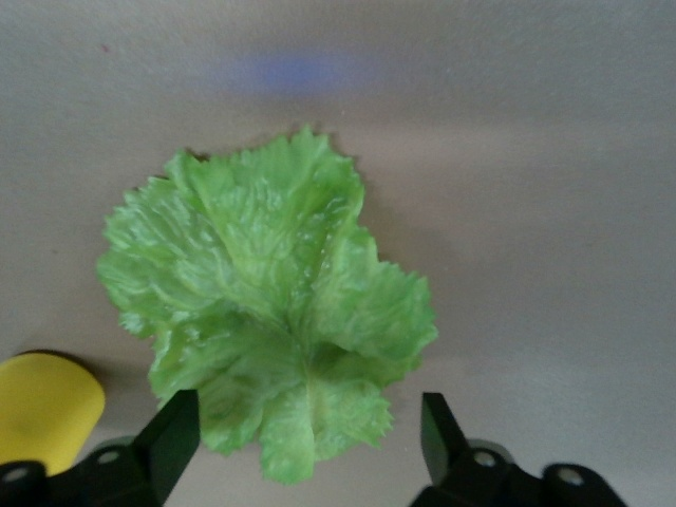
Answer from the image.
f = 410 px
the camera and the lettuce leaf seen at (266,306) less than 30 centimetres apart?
yes
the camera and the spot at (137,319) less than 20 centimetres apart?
yes
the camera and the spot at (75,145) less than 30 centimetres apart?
yes
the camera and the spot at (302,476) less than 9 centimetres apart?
no
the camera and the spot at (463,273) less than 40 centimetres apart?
yes
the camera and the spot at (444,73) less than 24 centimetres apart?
yes
